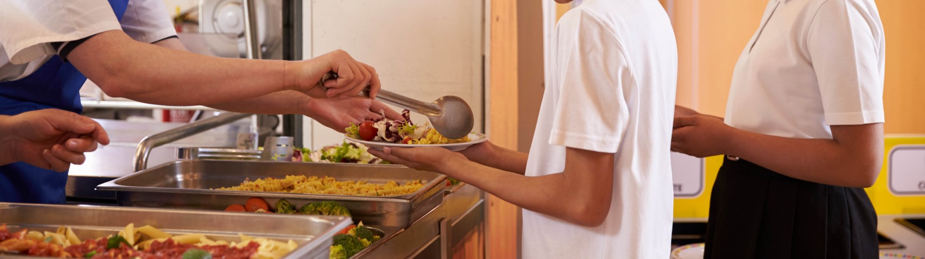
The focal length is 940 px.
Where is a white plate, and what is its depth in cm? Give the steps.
Location: (451, 145)
Endpoints: (344, 138), (486, 140)
Span in pixels = sqrt((486 - 344)^2 + (140 - 138)^2) = 142 px
Actual span ≈ 22.3 cm
Depth = focal length * actual span / span in pixels = 940 * 22.3 / 142 = 147.6 cm
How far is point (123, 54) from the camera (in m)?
1.161
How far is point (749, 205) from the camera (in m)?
1.447
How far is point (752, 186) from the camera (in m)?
1.446
